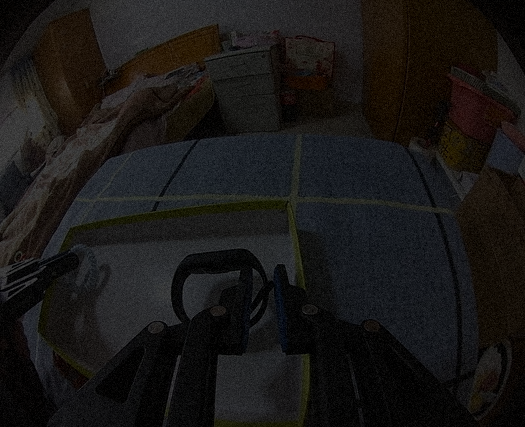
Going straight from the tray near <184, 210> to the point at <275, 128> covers 48 inches.
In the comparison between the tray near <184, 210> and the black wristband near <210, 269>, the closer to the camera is the black wristband.
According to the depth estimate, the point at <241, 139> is 10 inches from the camera.
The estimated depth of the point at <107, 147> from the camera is 22 inches.
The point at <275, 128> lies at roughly 48 inches from the camera.
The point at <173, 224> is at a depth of 7 inches.
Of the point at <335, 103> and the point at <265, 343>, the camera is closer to the point at <265, 343>.
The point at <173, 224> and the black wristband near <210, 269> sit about 3 inches from each other.
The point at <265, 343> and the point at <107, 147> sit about 31 inches from each other.
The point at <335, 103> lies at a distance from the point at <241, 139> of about 58 inches.
